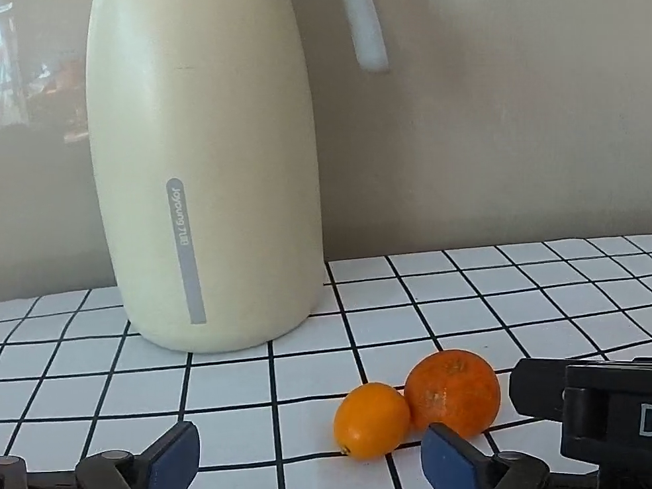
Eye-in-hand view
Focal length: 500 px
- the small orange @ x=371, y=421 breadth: 3.2 centimetres.
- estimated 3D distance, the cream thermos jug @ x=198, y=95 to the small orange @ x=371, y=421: 16.7 centimetres.
